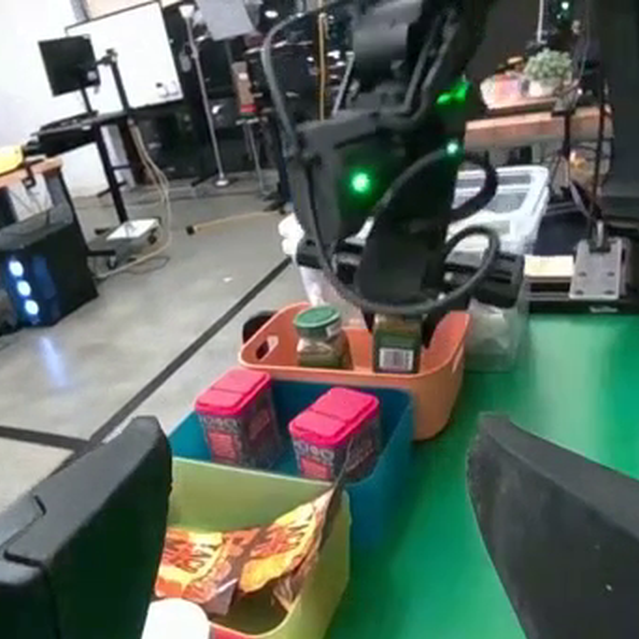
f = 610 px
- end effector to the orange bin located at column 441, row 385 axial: 14.9 in
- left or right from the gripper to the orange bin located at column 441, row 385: right
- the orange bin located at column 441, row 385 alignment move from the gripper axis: 5.6 in to the right, 6.2 in down
